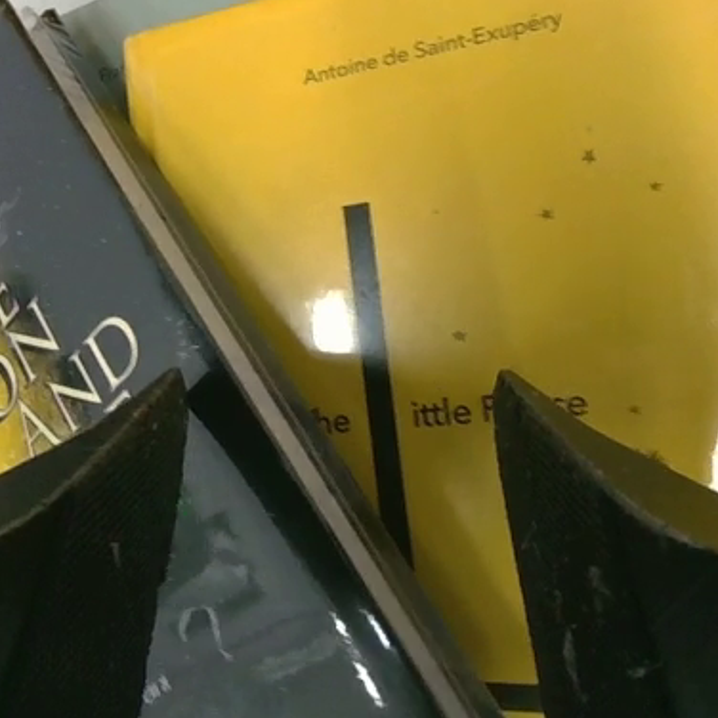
Input: In the direction the fingers point, how far is the dark castle-cover book near (0, 306) ahead of the jaws?
Output: 0.035m.
Input: Along the approach direction, how far must the gripper still advance to reach the yellow book near (527, 149)?
Output: 0.038m.
Input: Should the TCP slide left or right to align with the yellow book near (527, 149)?
Output: Right.
Input: Tell me the sideways distance I'd have to cover to line up with the dark castle-cover book near (0, 306).
Output: Left by 0.084m.
